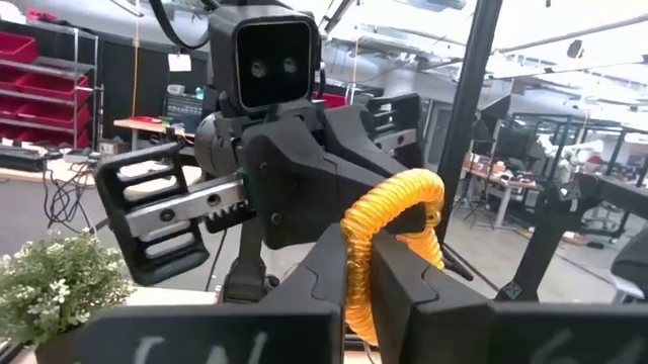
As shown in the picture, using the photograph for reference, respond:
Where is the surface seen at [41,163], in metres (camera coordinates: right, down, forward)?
(-1.522, -0.116, 1.728)

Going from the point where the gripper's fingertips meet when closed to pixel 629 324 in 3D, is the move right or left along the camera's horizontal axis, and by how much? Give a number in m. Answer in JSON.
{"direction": "right", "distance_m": 0.022}

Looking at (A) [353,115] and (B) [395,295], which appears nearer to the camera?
(B) [395,295]

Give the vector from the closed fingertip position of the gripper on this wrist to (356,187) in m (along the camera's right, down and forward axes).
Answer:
(0.002, -0.018, 0.019)

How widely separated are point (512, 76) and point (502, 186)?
5.319 feet

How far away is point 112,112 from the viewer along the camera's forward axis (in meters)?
3.921

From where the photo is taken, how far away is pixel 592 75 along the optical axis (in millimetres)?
4649

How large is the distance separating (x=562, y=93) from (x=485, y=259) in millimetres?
2956

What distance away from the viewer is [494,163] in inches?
192.50

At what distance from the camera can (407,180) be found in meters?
0.106

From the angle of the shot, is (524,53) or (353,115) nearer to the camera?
(353,115)

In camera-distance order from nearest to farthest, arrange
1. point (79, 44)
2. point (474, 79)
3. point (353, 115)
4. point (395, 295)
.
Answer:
point (395, 295)
point (353, 115)
point (474, 79)
point (79, 44)

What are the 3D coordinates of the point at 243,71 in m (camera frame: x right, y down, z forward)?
(-0.044, -0.060, 0.173)

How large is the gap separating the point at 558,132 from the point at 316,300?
232.89 inches

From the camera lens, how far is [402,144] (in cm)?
21.5

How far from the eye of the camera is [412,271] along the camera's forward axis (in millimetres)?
71

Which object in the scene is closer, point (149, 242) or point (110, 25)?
point (149, 242)

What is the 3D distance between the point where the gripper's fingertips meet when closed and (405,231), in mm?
18

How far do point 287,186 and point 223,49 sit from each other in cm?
8.6

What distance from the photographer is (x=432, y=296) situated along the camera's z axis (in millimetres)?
61

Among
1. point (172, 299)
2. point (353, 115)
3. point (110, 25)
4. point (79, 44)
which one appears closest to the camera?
point (353, 115)

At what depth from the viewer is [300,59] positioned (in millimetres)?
185

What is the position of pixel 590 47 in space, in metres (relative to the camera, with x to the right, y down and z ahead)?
(3.288, -1.720, 4.040)

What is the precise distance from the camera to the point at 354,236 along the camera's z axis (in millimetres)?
95

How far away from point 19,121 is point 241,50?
475.6 cm

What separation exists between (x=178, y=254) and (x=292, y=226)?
53 mm

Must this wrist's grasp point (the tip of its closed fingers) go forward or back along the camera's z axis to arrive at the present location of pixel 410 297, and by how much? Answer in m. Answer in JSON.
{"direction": "back", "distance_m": 0.049}
